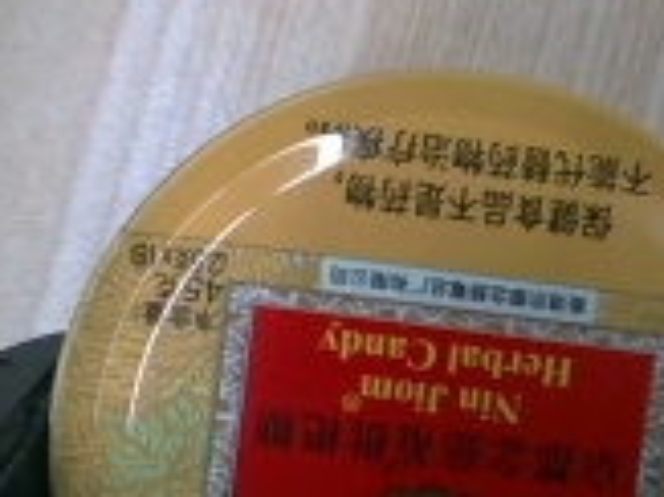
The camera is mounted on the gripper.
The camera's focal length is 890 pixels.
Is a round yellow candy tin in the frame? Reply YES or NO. YES
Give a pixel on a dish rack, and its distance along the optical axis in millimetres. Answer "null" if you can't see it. null
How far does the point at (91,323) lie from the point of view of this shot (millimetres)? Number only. 70
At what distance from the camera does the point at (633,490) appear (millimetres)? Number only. 69
